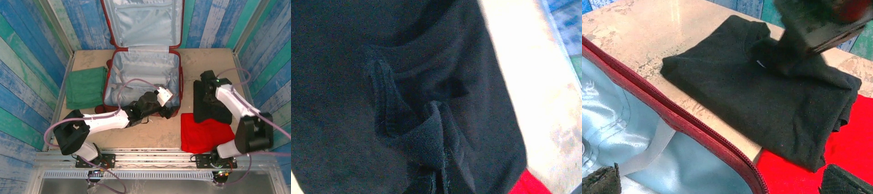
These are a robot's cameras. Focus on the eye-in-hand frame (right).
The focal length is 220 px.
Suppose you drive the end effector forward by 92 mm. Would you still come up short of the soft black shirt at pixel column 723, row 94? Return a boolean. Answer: true
